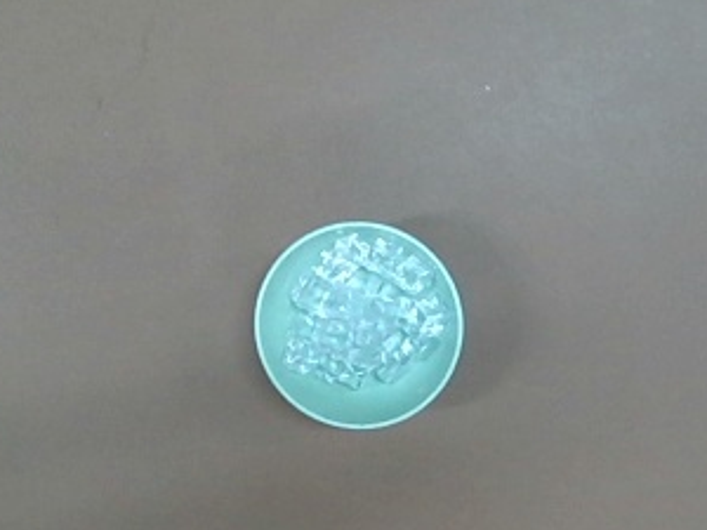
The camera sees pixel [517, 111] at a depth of 61.9 cm.
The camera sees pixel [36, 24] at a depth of 65.5 cm.
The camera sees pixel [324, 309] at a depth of 61.3 cm.
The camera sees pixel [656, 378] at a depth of 61.6 cm.
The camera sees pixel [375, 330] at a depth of 61.0 cm.
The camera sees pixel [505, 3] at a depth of 61.6 cm.
